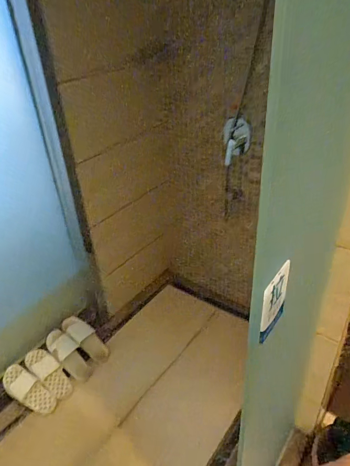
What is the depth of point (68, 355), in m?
1.602
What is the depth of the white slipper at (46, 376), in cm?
157.2
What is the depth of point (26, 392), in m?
1.483
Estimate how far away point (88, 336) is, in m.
1.683
